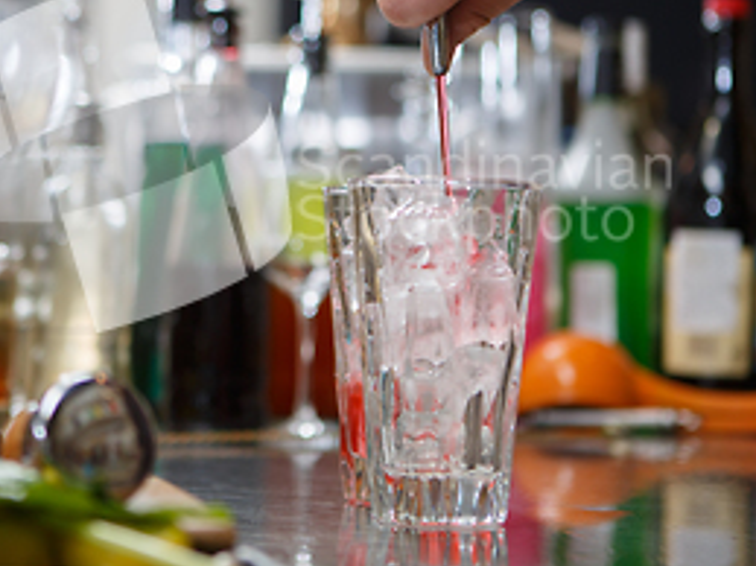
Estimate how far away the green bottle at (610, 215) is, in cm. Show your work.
Opposite edges: (612, 25), (598, 338)
Actual size ≈ 27.6 cm
Size in the image = √((612 - 598)² + (338 - 25)²) = 313 px
Focal length ≈ 1400 px
Distance = focal length · actual size / size in the image = 1400 · 27.6 / 313 = 123.5 cm
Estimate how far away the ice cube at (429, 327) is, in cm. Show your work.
Opposite edges: (428, 280), (427, 373)
Actual size ≈ 4.0 cm
Size in the image = √((428 - 427)² + (373 - 280)²) = 93 px
Distance = focal length · actual size / size in the image = 1400 · 4.0 / 93 = 60.2 cm
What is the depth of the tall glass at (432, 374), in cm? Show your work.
Opposite edges: (438, 176), (438, 529)
Actual size ≈ 15.1 cm
Size in the image = 529 - 176 = 353 px
Distance = focal length · actual size / size in the image = 1400 · 15.1 / 353 = 59.9 cm
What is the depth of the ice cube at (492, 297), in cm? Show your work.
Opposite edges: (492, 247), (499, 345)
Actual size ≈ 4.2 cm
Size in the image = √((499 - 492)² + (345 - 247)²) = 98 px
Distance = focal length · actual size / size in the image = 1400 · 4.2 / 98 = 60.0 cm
